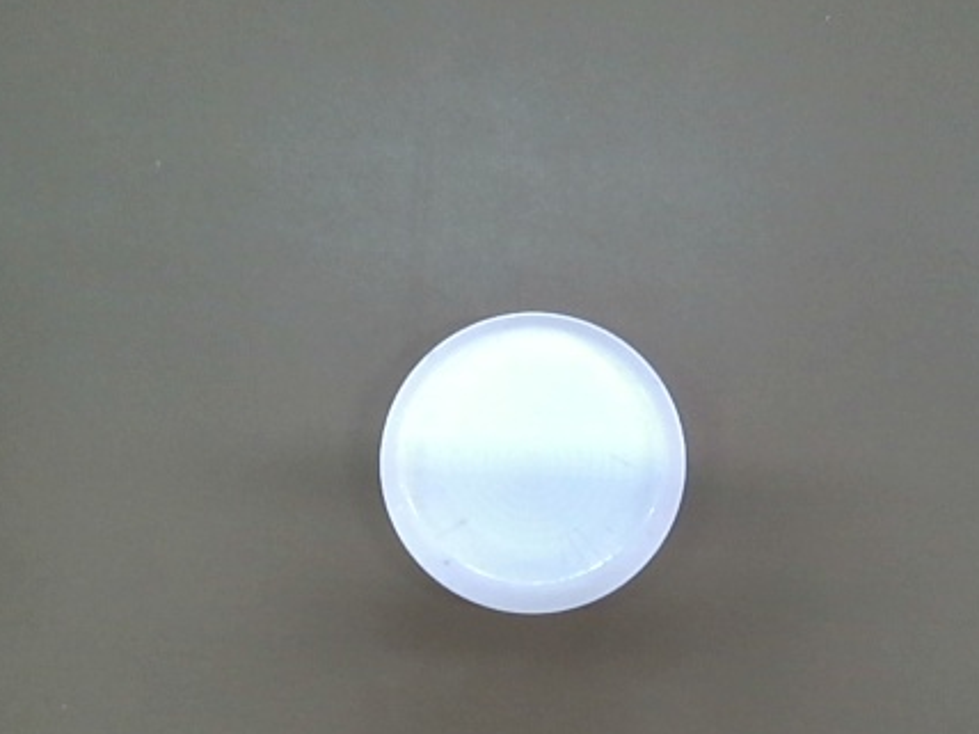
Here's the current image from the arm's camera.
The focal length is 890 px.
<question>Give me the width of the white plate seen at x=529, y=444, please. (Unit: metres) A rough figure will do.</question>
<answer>about 0.18 m</answer>
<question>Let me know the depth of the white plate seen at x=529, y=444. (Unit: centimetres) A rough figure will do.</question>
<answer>about 54 cm</answer>
